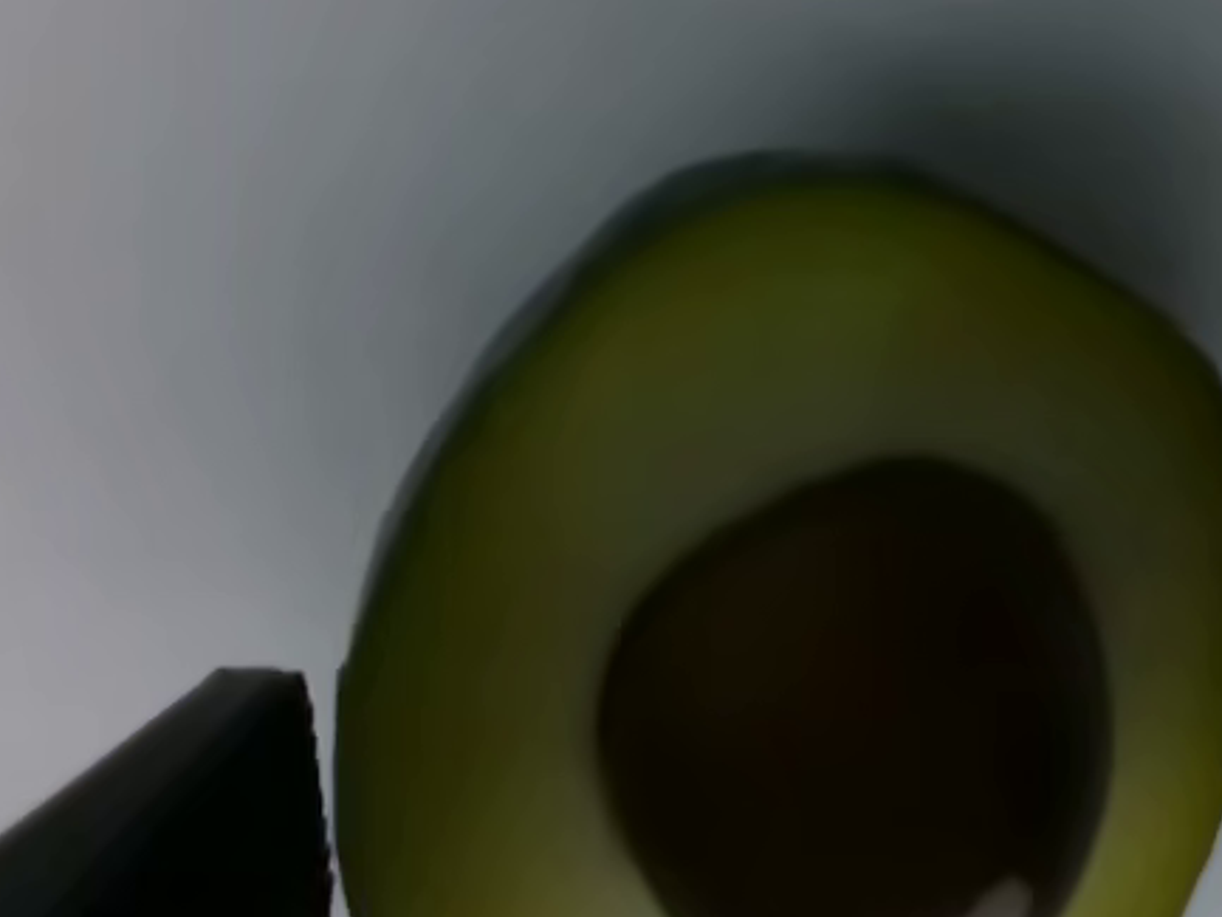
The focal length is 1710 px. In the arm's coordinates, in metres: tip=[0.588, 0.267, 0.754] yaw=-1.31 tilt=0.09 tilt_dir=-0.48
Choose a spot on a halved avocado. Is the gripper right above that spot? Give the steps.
Halved avocado: pixel (814, 596)
Spot straight below the gripper: (875, 713)
Gap right in the picture: about -0.005 m
Gap up in the picture: about 0.018 m
Picture right, in the arm's axes = (cos(yaw), sin(yaw)) = (cos(-1.31), sin(-1.31)) = (0.258, -0.966)
Picture up, in the arm's axes = (-sin(yaw), cos(yaw)) = (0.966, 0.258)
Move = gap right * picture right + gap up * picture up = -0.005 * (0.258, -0.966) + 0.018 * (0.966, 0.258) = (0.016, 0.009) m
New position = tip + move = (0.588, 0.267) + (0.016, 0.009) = (0.604, 0.276) m
Length of the move = sqrt(0.016^2 + 0.009^2) = 0.018 m
Lined up (within 0.02 m)? 0.018 < 0.02, so yes
